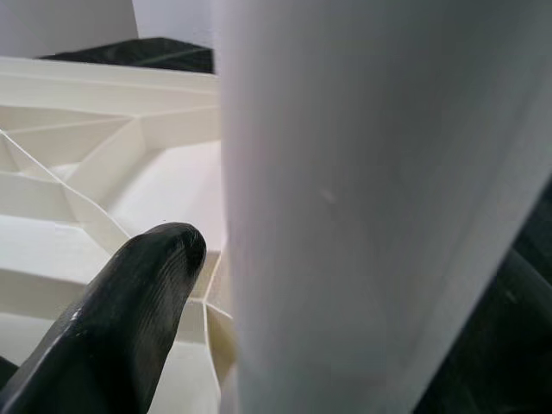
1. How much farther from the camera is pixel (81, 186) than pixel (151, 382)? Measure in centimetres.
18.0 cm
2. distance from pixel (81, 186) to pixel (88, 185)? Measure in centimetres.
0.6 cm
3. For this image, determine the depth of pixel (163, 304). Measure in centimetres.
7.3 cm
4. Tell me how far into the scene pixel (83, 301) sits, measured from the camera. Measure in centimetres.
6.2 cm
